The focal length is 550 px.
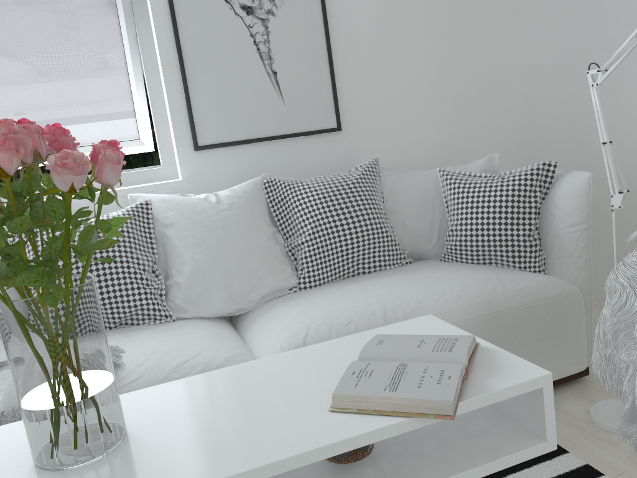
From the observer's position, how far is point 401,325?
142 cm

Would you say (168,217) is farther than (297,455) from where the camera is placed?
Yes

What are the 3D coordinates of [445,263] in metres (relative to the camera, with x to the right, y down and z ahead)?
(0.51, 0.10, 2.20)

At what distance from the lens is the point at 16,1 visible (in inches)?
92.4

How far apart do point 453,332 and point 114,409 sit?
2.53 ft

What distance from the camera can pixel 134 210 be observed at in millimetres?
2097

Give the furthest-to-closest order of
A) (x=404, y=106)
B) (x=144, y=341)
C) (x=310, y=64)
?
(x=404, y=106) → (x=310, y=64) → (x=144, y=341)

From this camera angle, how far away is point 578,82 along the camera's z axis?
2.73m

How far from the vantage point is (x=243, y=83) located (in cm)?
253

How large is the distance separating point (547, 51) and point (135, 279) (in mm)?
2353

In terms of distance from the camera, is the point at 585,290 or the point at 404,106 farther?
the point at 404,106

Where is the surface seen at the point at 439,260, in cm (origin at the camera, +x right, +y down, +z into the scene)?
(50, 9, 226)

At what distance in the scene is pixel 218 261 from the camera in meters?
2.02

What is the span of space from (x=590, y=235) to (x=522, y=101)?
4.35 ft

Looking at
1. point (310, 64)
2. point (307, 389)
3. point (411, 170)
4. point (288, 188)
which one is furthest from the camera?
point (310, 64)

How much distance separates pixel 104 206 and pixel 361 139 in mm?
1253

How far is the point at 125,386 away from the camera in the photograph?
1.53 m

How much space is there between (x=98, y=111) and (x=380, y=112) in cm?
141

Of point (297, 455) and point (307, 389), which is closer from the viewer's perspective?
point (297, 455)

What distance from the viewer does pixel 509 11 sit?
2.95 m

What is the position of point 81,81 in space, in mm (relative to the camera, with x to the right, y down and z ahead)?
(-1133, -753, 2634)

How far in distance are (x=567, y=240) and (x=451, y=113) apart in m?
1.15

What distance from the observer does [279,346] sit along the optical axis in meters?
1.69
